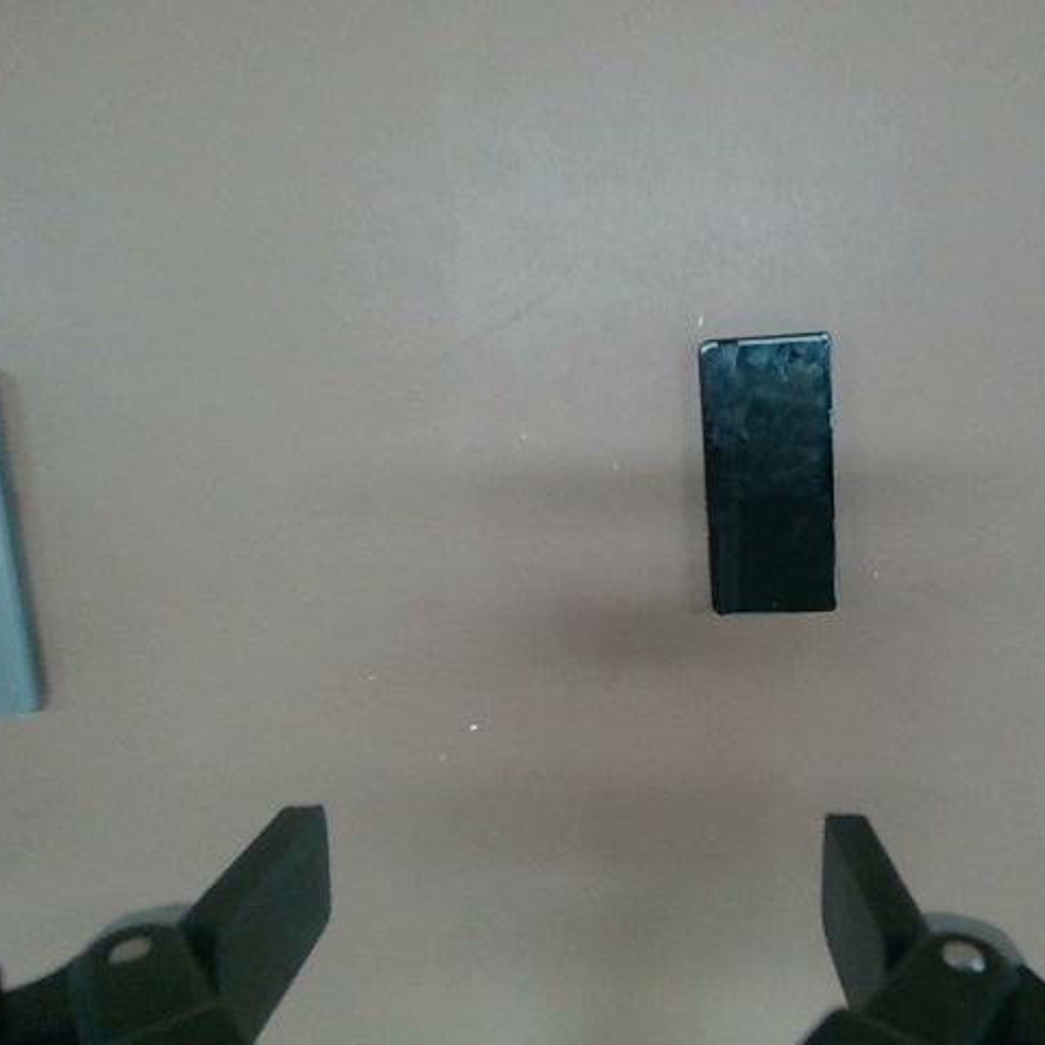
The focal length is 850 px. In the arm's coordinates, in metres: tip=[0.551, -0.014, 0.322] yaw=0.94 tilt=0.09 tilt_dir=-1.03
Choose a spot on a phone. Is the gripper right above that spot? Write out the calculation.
Phone: at (767, 386)
Going straight down, the gripper lands at: (633, 517)
Gap right in the picture ≈ 0.075 m
Gap up in the picture ≈ 0.074 m
Picture right, in the arm's axes = (cos(yaw), sin(yaw)) = (cos(0.94), sin(0.94)) = (0.590, 0.808)
Picture up, in the arm's axes = (-sin(yaw), cos(yaw)) = (-0.808, 0.590)
Move = gap right * picture right + gap up * picture up = 0.075 * (0.590, 0.808) + 0.074 * (-0.808, 0.590) = (-0.016, 0.104) m
Target = tip + move = (0.551, -0.014) + (-0.016, 0.104) = (0.535, 0.090) m
Distance to move = sqrt((-0.016)^2 + 0.104^2) = 0.105 m
Lined up (within 0.02 m)? 0.105 >= 0.02, so no
